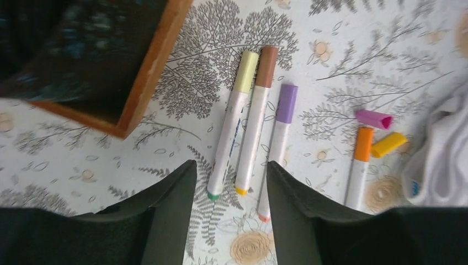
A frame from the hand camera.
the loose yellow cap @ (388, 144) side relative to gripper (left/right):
Right.
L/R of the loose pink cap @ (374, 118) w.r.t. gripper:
Right.
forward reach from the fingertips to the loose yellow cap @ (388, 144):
0.054 m.
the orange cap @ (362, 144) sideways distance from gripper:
0.119 m right.
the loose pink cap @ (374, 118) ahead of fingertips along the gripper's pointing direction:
0.054 m.
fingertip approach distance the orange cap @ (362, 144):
0.051 m.
